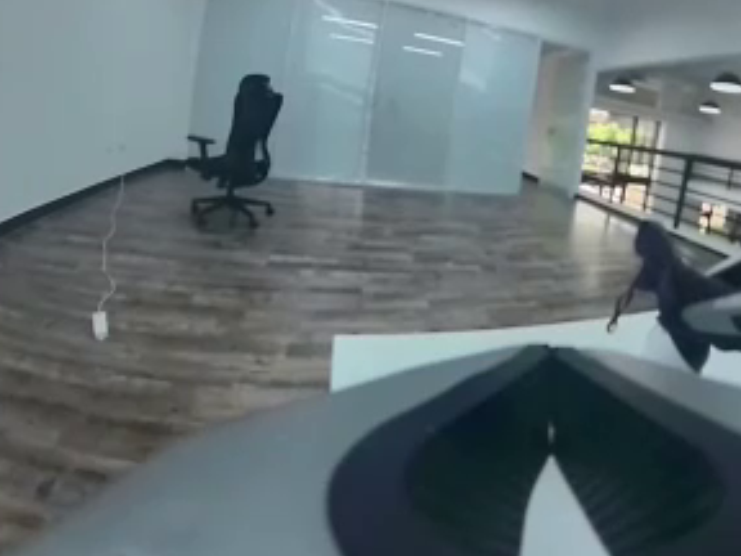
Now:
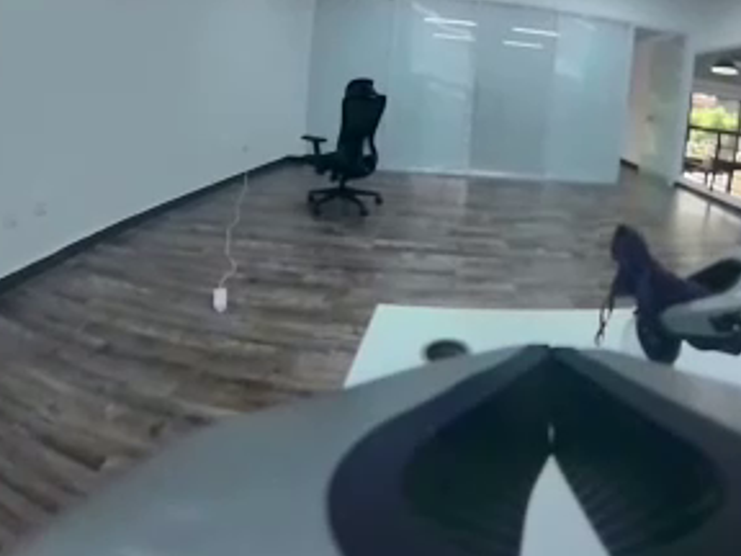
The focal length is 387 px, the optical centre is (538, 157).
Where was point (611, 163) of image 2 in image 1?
[512, 175]
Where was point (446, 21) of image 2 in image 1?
[346, 21]
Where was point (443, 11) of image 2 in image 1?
[345, 10]
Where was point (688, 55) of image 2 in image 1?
[590, 71]
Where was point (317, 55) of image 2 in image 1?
[206, 46]
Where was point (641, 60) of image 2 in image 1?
[546, 74]
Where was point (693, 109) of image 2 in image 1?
[589, 124]
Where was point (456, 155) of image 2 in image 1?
[352, 163]
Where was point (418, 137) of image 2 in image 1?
[311, 143]
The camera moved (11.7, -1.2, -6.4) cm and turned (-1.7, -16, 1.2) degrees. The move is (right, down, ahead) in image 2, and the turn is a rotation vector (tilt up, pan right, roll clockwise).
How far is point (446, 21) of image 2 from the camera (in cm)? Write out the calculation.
Same point in image 1: (346, 21)
Lens distortion: too large to triangulate
Depth ≈ 432.6 cm
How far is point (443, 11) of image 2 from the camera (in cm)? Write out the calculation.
Same point in image 1: (345, 10)
Lens distortion: too large to triangulate
Depth ≈ 430.7 cm
